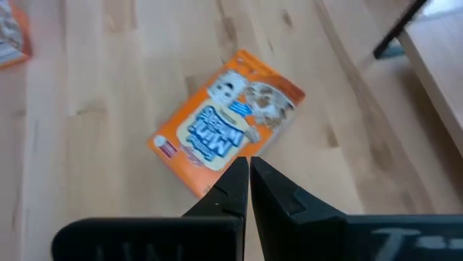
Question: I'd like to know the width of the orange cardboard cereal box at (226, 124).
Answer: 2.8 in

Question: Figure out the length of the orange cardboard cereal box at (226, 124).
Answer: 4.6 in

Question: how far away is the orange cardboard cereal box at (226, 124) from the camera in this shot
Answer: 7.5 in

